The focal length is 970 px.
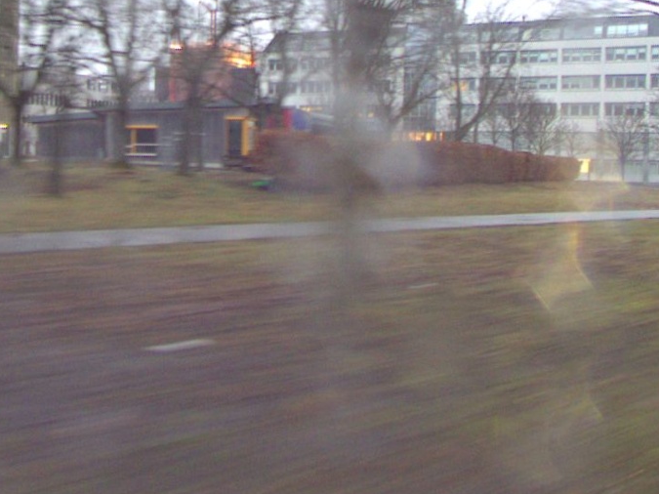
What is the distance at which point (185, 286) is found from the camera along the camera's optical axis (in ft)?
29.9

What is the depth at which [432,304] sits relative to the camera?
8.86 metres

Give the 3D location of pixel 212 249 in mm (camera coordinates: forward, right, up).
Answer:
(12243, -1491, -35)

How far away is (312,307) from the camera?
27.3 feet

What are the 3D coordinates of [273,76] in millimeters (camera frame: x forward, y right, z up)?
(23351, -1372, 3970)

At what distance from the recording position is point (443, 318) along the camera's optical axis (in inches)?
327

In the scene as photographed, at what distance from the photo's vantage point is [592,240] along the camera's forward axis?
17.2m

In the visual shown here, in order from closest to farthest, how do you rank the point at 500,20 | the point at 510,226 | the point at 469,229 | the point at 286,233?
1. the point at 286,233
2. the point at 469,229
3. the point at 510,226
4. the point at 500,20

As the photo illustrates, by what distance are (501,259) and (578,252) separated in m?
2.19

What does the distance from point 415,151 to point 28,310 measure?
3352cm

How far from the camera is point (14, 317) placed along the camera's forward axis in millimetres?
7115

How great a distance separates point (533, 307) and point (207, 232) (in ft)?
21.9

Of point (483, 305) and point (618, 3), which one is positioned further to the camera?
point (618, 3)

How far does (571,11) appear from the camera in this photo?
60.9 ft

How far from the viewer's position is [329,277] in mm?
8348

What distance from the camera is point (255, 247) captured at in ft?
41.7

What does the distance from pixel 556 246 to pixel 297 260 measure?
223 inches

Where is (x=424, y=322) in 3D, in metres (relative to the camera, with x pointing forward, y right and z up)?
(8.09, 0.73, -0.57)

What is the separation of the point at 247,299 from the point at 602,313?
3.02m

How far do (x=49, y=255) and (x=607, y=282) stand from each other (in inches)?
239

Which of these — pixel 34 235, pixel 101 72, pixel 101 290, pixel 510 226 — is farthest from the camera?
pixel 101 72

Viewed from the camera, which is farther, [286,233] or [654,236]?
[654,236]

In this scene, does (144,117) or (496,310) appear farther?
(144,117)
